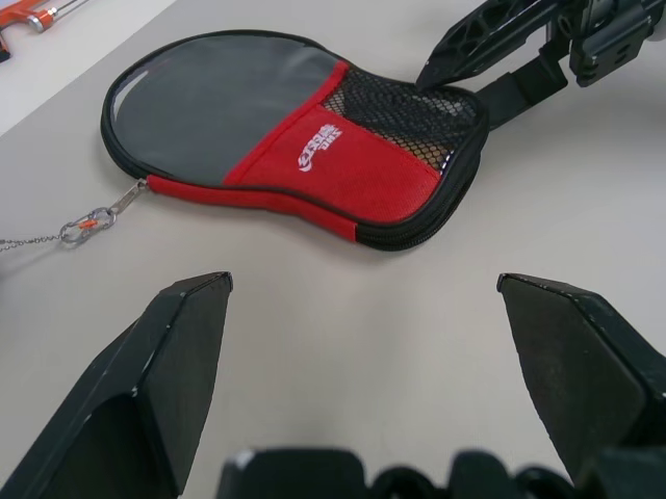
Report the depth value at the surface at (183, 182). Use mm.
241 mm
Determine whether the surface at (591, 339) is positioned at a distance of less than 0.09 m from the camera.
yes
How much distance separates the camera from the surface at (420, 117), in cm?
24.7 cm
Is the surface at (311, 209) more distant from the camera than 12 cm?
yes
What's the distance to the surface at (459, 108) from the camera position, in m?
0.246 m
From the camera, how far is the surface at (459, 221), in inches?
8.7 in
